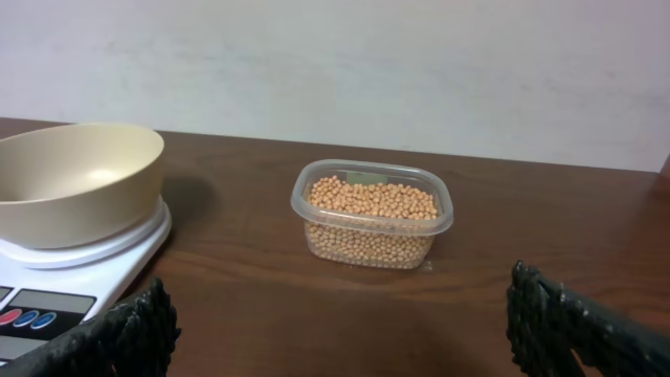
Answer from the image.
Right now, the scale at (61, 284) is 298 millimetres from the gripper tips.
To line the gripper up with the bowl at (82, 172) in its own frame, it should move 285 millimetres left and 72 millimetres down.
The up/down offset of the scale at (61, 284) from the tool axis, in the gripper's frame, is 120 millimetres down.
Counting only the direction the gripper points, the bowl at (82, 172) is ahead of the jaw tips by 280 millimetres.
